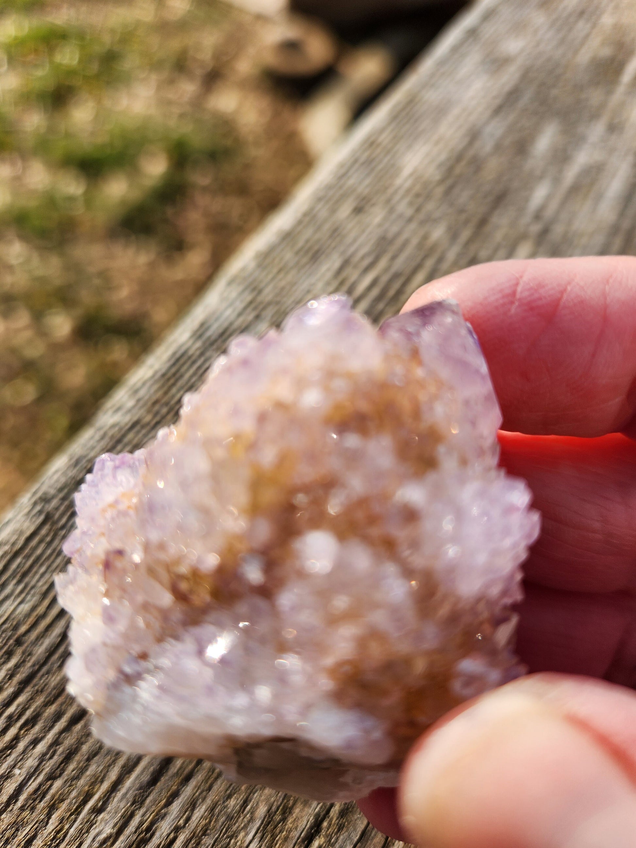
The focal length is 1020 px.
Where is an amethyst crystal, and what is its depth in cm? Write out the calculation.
Location: (304, 556)
Edges: (144, 750), (477, 346)
Size in pixels = √((477 - 144)² + (750 - 346)²) = 524 px
Actual size ≈ 5.6 cm
Distance from the camera = focal length · actual size / size in pixels = 1020 · 5.6 / 524 = 10.9 cm
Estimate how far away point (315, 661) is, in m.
0.108
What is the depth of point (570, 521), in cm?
13.6
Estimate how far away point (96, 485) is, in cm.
12.1
